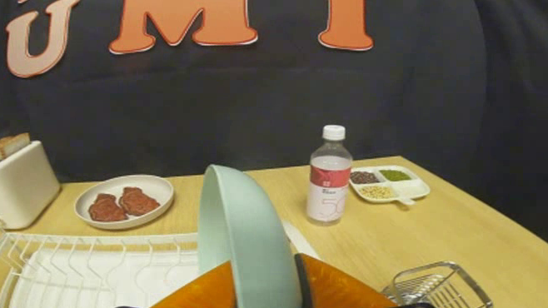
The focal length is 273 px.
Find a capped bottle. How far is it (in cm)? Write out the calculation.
Position in the image: (329, 176)
Edges: (310, 171), (349, 177)
Span in the image = √((349 − 310)² + (177 − 171)²) = 39 px
Real span ≈ 5.9 cm
Depth = focal length × real span ÷ span in the image = 273 × 5.9 ÷ 39 = 41.3 cm
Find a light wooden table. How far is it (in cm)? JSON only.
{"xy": [473, 245], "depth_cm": 31.1}
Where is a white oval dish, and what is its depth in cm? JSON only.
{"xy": [125, 200], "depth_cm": 44.1}
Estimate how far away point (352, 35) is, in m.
0.58
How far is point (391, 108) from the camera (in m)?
0.67
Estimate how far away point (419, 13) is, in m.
0.56
